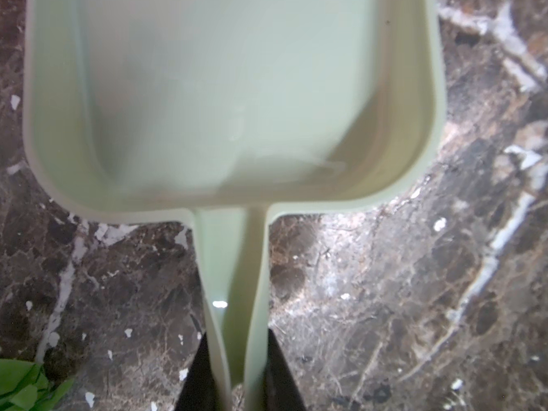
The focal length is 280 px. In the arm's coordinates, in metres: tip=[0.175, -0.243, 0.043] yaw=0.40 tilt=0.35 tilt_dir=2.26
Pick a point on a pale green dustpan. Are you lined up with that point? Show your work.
Pale green dustpan: at (234, 78)
Spot straight below the gripper: (244, 291)
Gap right in the image ~ -0.003 m
Gap up in the image ~ 0.087 m
Image right, in the arm's axes = (cos(yaw), sin(yaw)) = (cos(0.40), sin(0.40)) = (0.921, 0.389)
Image up, in the arm's axes = (-sin(yaw), cos(yaw)) = (-0.389, 0.921)
Move = gap right * image right + gap up * image up = -0.003 * (0.921, 0.389) + 0.087 * (-0.389, 0.921) = (-0.037, 0.079) m
Target = tip + move = (0.175, -0.243) + (-0.037, 0.079) = (0.138, -0.164) m
Length of the move = sqrt((-0.037)**2 + 0.079**2) = 0.087 m
Lined up (within 0.02 m)? 0.087 >= 0.02, so no
